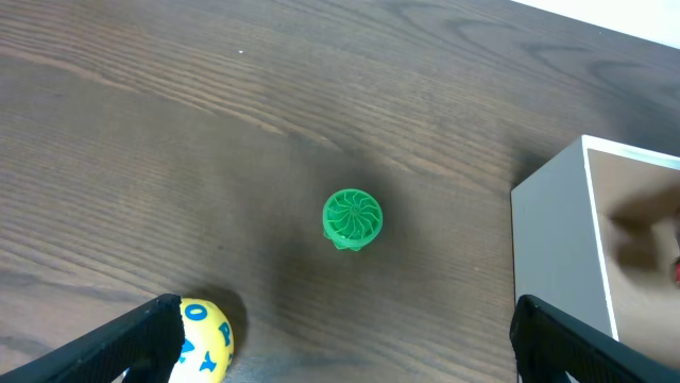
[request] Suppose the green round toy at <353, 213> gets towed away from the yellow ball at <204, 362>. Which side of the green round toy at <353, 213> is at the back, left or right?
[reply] left
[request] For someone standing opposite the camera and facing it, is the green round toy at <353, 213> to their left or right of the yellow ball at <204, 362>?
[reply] left
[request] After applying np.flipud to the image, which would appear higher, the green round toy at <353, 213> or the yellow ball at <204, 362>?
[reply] the yellow ball
